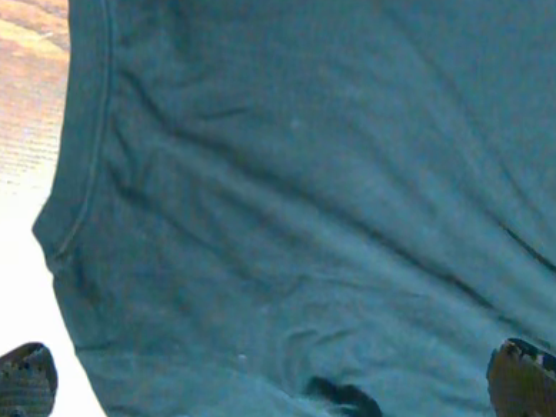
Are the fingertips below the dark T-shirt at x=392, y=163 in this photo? Yes.
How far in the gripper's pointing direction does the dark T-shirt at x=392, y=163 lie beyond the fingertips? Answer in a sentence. Ignoring sideways offset, the dark T-shirt at x=392, y=163 is ahead of the fingertips along the gripper's pointing direction by 20.6 centimeters.
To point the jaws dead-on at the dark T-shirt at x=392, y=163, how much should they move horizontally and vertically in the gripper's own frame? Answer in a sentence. The in-plane displacement from the gripper axis to the dark T-shirt at x=392, y=163 amounts to 7.6 centimeters to the right and 3.6 centimeters down.
